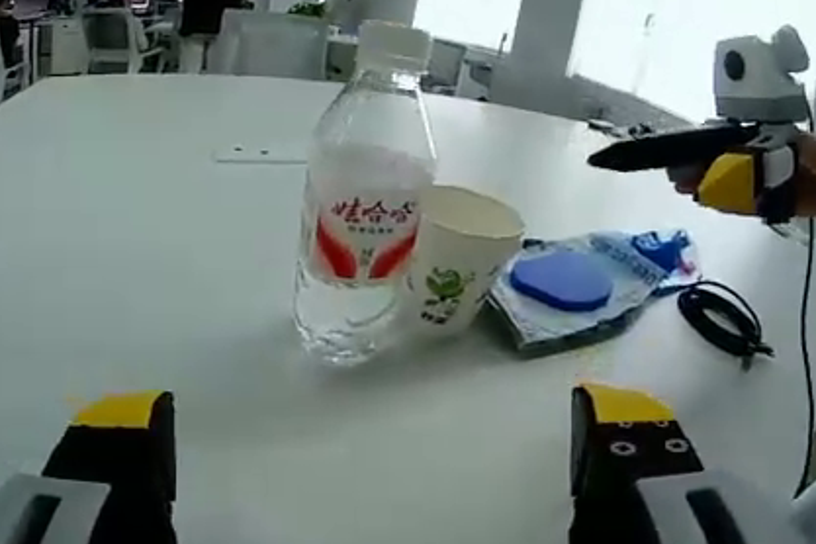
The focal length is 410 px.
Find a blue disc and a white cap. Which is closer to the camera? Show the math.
Blue disc: at (566, 280), depth ≈ 31.3 cm
White cap: at (392, 45), depth ≈ 15.4 cm
Compare the depths: 15.4 < 31.3
Answer: white cap
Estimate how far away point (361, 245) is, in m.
0.178
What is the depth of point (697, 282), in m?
0.369
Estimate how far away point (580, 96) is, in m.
2.558
